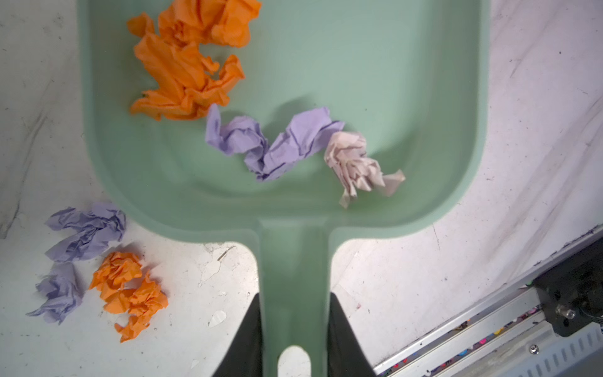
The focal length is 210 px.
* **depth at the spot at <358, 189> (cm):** 9.9
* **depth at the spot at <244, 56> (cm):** 9.4
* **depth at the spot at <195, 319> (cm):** 18.4
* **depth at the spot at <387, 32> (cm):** 9.6
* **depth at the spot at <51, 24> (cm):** 14.4
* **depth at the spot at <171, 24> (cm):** 7.6
